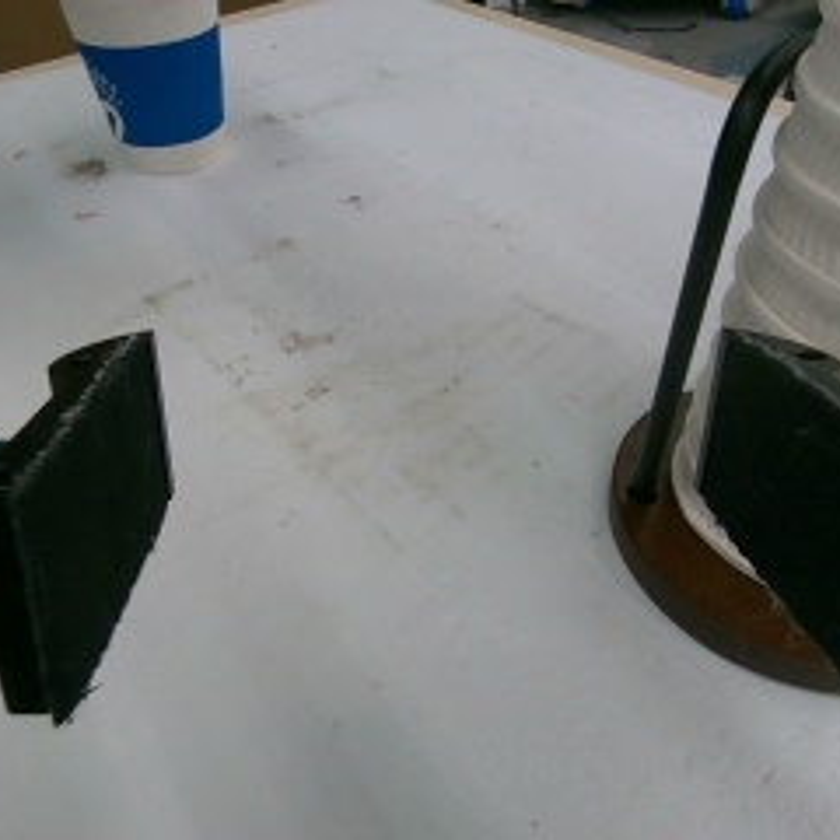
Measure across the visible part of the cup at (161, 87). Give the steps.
Actual size ≈ 6.3 cm
Edge pixels: (96, 87), (222, 87)
Size in the image = 222 - 96 = 126 px
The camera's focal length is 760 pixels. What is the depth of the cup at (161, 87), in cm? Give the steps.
Depth = focal length * actual size / size in the image = 760 * 6.3 / 126 = 38.0 cm
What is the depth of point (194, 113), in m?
0.396
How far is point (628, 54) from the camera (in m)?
0.520
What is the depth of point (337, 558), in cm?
22.5
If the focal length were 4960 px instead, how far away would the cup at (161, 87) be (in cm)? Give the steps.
Depth = focal length * actual size / size in the image = 4960 * 6.3 / 126 = 248.0 cm
